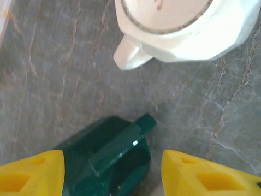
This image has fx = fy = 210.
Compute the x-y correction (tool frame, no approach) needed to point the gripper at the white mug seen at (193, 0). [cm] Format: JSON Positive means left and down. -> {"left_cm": -3.4, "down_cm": -6.4}
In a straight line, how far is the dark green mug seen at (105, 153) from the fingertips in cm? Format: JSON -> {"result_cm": 8.2}
